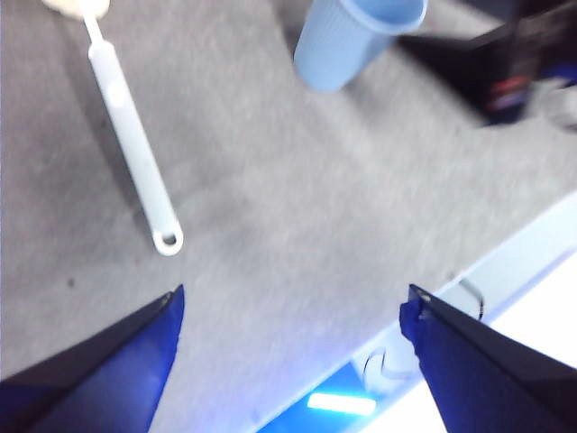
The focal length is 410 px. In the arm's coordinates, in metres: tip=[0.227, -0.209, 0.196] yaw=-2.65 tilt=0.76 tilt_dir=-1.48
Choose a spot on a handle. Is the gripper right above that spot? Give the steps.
Handle: at (165, 225)
Spot straight below the gripper: (209, 332)
Offset right in the image ≈ -0.038 m
Offset up in the image ≈ 0.074 m
Image right, in the arm's axes = (cos(yaw), sin(yaw)) = (cos(-2.65), sin(-2.65)) = (-0.882, -0.472)
Image up, in the arm's axes = (-sin(yaw), cos(yaw)) = (0.472, -0.882)
Move = offset right * image right + offset up * image up = -0.038 * (-0.882, -0.472) + 0.074 * (0.472, -0.882) = (0.068, -0.047) m
Goal = tip + move = (0.227, -0.209) + (0.068, -0.047) = (0.295, -0.256) m
Distance to move = sqrt(0.068^2 + (-0.047)^2) = 0.083 m
Lined up (within 0.02 m)? 0.083 >= 0.02, so no
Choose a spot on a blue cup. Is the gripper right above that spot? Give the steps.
Blue cup: at (345, 33)
Spot straight below the gripper: (209, 332)
Offset right in the image ≈ 0.079 m
Offset up in the image ≈ 0.217 m
Image right, in the arm's axes = (cos(yaw), sin(yaw)) = (cos(-2.65), sin(-2.65)) = (-0.882, -0.472)
Image up, in the arm's axes = (-sin(yaw), cos(yaw)) = (0.472, -0.882)
Move = offset right * image right + offset up * image up = 0.079 * (-0.882, -0.472) + 0.217 * (0.472, -0.882) = (0.033, -0.229) m
Goal = tip + move = (0.227, -0.209) + (0.033, -0.229) = (0.260, -0.438) m
Distance to move = sqrt(0.033^2 + (-0.229)^2) = 0.231 m
Lined up (within 0.02 m)? 0.231 >= 0.02, so no
